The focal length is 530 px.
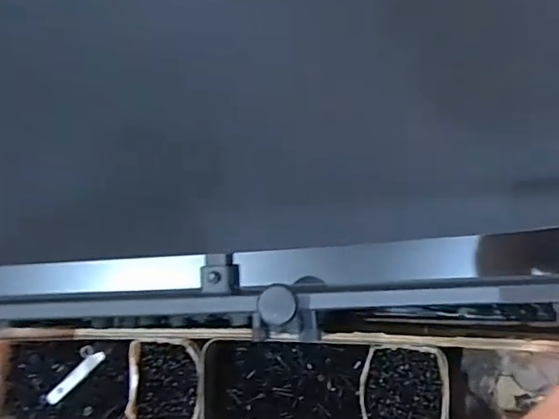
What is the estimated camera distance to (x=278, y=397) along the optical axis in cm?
72.1

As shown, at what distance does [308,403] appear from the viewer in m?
0.708

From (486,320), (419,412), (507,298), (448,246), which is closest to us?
(507,298)

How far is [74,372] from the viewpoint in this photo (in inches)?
29.68

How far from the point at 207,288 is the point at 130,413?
0.349 meters

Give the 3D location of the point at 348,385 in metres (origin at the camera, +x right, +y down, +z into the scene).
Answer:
(0.091, 0.232, 0.700)

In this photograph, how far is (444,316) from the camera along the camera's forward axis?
30.09 inches

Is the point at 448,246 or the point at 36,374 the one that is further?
the point at 36,374

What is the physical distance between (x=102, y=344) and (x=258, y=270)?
0.370 metres

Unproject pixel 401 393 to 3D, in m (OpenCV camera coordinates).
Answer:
(0.156, 0.236, 0.678)

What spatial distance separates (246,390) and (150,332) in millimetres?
153

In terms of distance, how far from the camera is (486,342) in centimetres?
65.0

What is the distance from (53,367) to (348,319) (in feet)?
1.430

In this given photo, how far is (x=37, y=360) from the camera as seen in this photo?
786 millimetres

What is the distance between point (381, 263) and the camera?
51.7 centimetres

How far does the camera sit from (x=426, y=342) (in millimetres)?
660

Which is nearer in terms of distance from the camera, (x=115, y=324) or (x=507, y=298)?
(x=507, y=298)

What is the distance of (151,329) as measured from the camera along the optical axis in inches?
28.17

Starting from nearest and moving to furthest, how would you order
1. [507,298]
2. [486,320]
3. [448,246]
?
[507,298], [448,246], [486,320]

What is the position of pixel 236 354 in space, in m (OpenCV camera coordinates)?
(-0.060, 0.203, 0.749)

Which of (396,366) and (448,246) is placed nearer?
(448,246)

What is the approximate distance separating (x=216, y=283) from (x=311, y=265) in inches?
3.80

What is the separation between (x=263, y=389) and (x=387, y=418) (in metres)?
0.170
